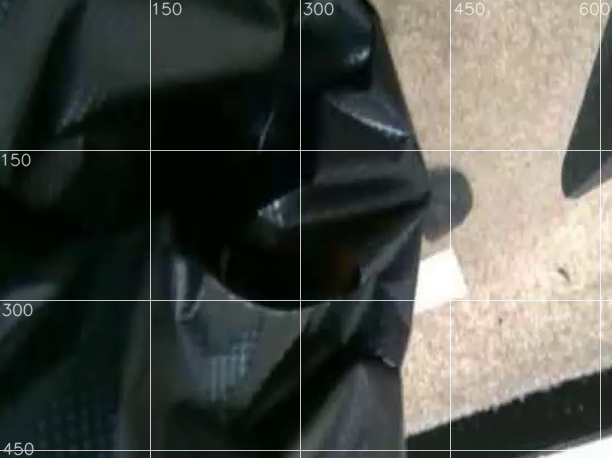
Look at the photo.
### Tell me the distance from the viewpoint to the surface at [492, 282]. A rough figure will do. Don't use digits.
four hundred eighty-four millimetres

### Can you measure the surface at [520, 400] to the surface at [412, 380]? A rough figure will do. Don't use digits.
one hundred twenty-seven millimetres

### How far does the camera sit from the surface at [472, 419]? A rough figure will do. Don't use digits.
six hundred five millimetres

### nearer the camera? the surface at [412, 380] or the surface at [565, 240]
the surface at [565, 240]

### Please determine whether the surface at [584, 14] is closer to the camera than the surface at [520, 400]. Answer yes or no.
yes

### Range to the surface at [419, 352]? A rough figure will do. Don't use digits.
five hundred forty-five millimetres

